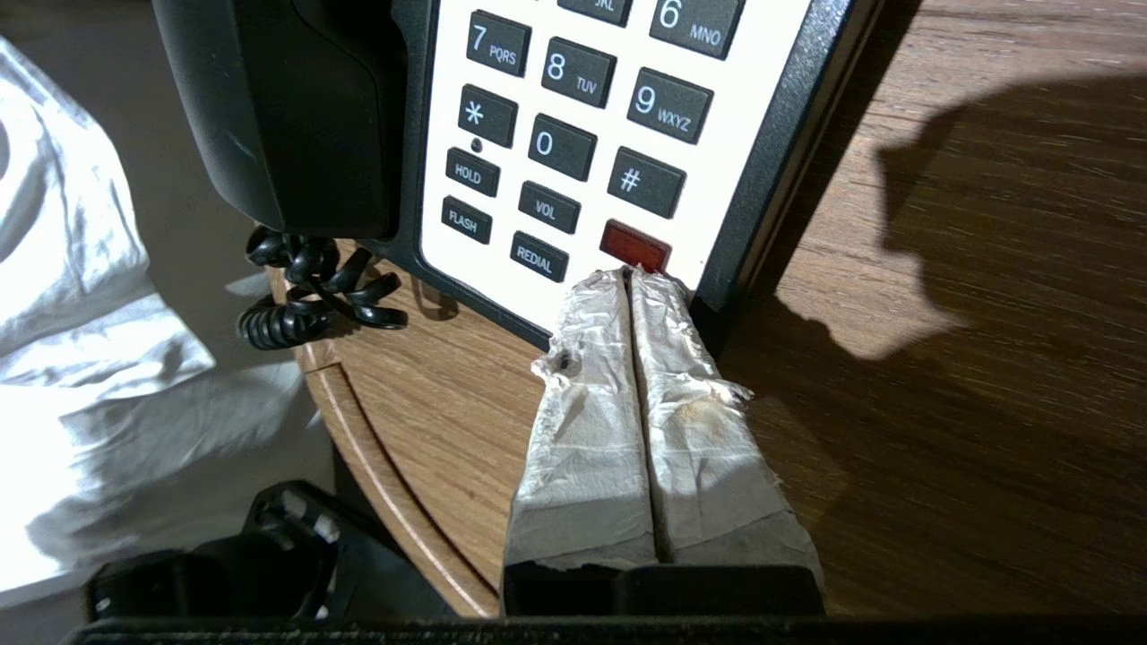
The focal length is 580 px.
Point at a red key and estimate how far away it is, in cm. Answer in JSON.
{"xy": [634, 246], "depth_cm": 11.8}
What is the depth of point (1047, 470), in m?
0.119
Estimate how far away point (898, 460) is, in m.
0.135
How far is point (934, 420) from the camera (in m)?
0.128
